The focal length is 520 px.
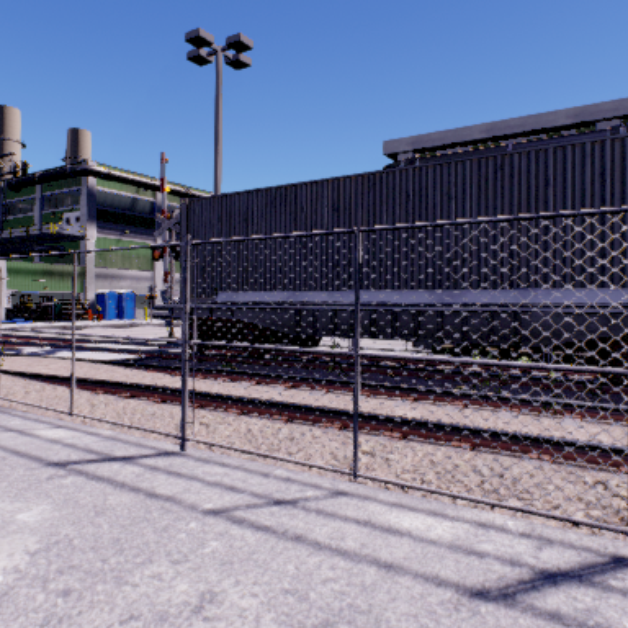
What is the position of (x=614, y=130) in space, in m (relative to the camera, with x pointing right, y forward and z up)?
(12.94, 21.92, 7.95)

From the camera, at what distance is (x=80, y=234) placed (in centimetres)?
5018

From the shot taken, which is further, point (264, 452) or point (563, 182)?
point (563, 182)

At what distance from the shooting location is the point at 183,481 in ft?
15.3

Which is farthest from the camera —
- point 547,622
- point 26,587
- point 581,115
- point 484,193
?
point 581,115

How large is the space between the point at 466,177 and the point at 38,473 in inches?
311

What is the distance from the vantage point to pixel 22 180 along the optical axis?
5339 centimetres

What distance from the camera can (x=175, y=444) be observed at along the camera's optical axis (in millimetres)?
5731

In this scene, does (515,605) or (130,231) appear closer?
(515,605)

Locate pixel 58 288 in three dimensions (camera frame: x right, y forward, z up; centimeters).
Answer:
(-2297, 4785, 238)

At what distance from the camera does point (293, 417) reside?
622 cm

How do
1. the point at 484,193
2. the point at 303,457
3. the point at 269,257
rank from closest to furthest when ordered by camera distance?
1. the point at 303,457
2. the point at 484,193
3. the point at 269,257

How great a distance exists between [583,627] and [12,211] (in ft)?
217

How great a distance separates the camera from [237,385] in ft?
30.0

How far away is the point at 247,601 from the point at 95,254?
52711mm

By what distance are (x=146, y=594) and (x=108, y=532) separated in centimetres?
92

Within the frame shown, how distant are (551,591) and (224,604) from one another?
1.77m

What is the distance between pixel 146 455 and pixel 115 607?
9.10 feet

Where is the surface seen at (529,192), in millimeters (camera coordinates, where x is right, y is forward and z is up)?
(3643, 8677, 2073)

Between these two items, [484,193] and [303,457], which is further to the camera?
[484,193]

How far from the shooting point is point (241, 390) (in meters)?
8.67

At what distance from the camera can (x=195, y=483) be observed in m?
4.62

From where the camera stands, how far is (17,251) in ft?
171
